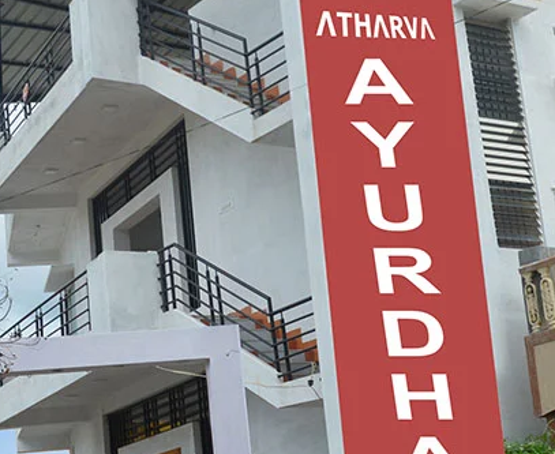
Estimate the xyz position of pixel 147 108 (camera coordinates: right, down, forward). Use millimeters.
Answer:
(-1670, -1529, 17429)

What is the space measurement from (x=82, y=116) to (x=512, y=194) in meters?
5.89

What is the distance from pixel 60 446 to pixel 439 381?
17.8m

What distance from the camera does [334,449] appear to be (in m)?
10.9

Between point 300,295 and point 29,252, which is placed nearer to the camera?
point 300,295

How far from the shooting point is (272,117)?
1409cm

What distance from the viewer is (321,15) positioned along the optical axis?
36.8ft

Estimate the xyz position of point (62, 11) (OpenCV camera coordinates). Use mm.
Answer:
(-3463, -3462, 21635)

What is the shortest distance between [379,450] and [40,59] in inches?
573

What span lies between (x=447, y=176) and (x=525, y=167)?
3849mm

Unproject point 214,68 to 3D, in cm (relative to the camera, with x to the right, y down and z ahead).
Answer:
(-74, -186, 1588)

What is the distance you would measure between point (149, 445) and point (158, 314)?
303cm

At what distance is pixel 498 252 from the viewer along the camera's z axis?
46.2 ft

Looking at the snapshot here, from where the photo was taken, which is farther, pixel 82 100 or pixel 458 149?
pixel 82 100

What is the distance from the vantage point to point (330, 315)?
10748 mm

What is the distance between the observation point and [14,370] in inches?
464

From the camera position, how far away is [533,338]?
1370 cm

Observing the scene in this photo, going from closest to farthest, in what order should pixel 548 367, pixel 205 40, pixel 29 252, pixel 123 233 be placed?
pixel 548 367, pixel 205 40, pixel 123 233, pixel 29 252

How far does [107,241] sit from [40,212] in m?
2.79

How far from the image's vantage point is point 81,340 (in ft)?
39.6

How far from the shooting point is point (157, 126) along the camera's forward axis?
1805cm

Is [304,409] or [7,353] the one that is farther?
[304,409]

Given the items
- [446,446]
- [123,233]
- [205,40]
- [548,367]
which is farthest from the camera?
[123,233]
